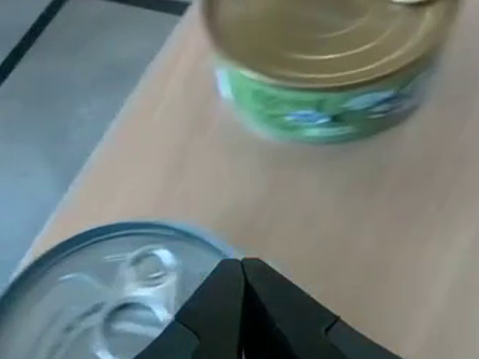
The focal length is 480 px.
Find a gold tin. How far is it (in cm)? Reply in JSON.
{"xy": [334, 33], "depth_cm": 15.5}
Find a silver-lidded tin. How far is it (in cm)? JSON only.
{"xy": [96, 316], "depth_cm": 12.8}
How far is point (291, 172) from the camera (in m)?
0.168
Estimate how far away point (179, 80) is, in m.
0.199
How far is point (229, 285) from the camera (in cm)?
8.9
